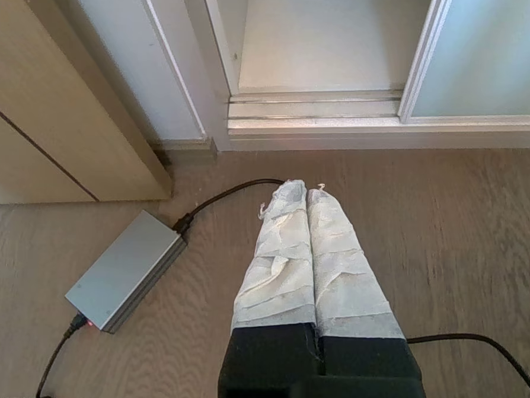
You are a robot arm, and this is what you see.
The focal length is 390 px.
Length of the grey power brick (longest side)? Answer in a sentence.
Based on the photo, the length of the grey power brick is estimated at 207 mm.
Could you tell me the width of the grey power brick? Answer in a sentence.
To grasp the grey power brick, the gripper must open about 108 mm.
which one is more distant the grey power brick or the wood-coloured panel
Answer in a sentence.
Between the wood-coloured panel and the grey power brick, the one that lies farther from the camera is the grey power brick.
